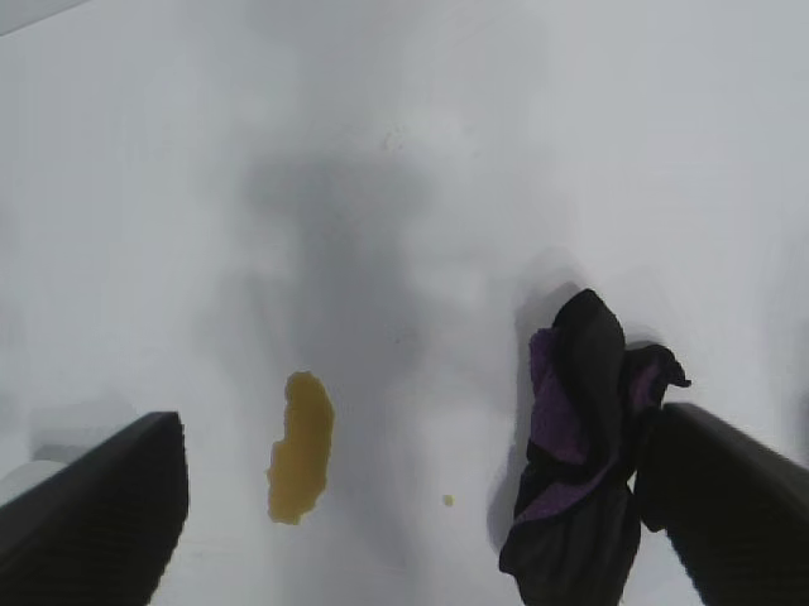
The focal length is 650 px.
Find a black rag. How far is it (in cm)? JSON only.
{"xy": [584, 455], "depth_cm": 24.1}
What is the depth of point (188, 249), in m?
0.366
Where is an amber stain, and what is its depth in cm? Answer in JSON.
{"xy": [302, 447], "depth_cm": 33.0}
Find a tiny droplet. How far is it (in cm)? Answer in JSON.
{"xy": [448, 500], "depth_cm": 29.8}
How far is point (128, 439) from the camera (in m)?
0.104
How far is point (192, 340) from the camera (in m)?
0.362
